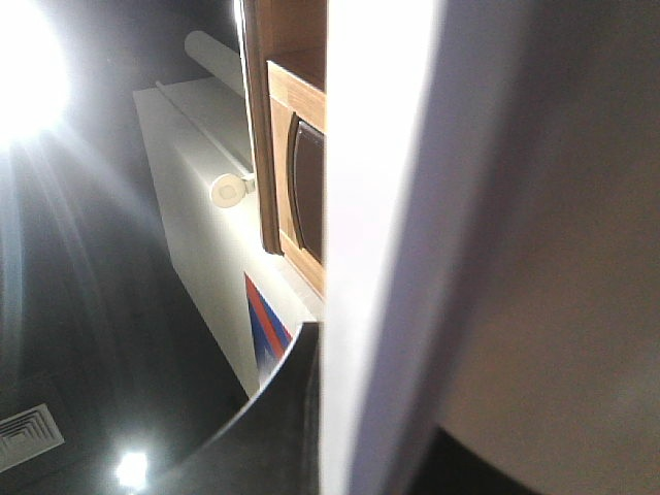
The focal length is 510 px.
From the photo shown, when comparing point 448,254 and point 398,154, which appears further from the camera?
point 448,254

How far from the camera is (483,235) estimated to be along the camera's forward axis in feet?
0.322

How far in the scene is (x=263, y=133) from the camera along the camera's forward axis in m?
0.896

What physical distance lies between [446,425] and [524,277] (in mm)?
49

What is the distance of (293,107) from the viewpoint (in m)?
0.811

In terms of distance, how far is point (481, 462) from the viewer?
0.215 feet

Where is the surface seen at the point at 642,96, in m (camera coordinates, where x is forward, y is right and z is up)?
(0.138, 0.085, 0.037)

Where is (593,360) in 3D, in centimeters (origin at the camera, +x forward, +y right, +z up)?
(17.4, 9.0, -4.4)

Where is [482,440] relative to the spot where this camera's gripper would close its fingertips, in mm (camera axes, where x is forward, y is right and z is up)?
(37, 47, -35)

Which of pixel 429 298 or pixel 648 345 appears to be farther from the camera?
pixel 648 345

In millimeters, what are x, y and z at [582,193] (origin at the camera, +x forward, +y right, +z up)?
(144, 71, 11)

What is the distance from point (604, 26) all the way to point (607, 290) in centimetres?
10.6

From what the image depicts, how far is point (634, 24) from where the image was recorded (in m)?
0.128

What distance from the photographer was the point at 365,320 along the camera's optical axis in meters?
0.112

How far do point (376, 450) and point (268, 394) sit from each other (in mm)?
21

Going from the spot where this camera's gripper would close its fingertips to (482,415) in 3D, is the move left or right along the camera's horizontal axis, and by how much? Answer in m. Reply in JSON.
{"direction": "right", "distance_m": 0.051}

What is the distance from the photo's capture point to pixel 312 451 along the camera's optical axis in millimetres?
68

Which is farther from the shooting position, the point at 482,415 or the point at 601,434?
the point at 601,434

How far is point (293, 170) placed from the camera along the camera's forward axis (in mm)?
896

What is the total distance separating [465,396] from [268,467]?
17.1 cm

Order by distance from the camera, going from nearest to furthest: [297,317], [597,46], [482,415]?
[597,46], [482,415], [297,317]

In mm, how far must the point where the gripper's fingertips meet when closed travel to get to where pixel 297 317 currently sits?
1041

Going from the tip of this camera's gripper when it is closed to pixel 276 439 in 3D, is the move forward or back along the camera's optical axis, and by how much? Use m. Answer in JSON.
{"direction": "back", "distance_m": 0.051}

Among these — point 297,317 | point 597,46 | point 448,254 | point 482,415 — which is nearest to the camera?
point 448,254

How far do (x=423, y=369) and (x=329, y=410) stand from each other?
2.5 cm

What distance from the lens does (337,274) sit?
0.069 m
